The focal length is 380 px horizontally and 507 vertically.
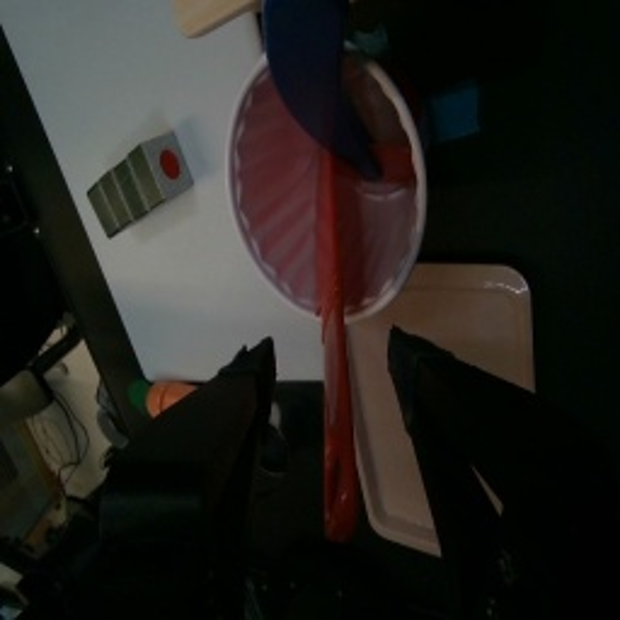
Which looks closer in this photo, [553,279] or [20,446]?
[553,279]

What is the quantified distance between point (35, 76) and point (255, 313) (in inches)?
10.67

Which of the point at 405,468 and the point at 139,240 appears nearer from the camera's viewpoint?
the point at 405,468

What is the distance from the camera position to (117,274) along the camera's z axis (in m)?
0.410

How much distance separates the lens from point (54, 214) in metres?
0.421

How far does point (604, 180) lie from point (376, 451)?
22.9 centimetres

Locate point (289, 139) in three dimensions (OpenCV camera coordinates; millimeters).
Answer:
(-12, -69, 204)

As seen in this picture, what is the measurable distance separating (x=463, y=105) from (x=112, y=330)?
1.371ft

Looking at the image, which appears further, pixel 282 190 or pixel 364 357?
pixel 364 357

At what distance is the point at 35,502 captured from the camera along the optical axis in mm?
2329

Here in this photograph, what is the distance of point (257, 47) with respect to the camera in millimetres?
259

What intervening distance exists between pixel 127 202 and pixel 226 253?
0.087m

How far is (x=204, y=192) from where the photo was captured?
322 millimetres

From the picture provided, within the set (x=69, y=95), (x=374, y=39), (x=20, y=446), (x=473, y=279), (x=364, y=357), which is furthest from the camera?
(x=20, y=446)

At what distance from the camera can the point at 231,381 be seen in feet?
0.360

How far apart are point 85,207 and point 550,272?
42.2cm

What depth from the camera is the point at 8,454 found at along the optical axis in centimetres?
227.2

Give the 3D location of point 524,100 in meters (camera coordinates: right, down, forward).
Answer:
(0.118, -0.088, 0.208)

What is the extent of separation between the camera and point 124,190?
310mm

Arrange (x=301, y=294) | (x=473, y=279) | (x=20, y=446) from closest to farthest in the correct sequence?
1. (x=301, y=294)
2. (x=473, y=279)
3. (x=20, y=446)

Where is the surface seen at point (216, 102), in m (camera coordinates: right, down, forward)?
(-0.073, -0.118, 0.287)

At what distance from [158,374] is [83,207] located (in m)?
0.158

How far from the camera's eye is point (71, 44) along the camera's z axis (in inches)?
12.78
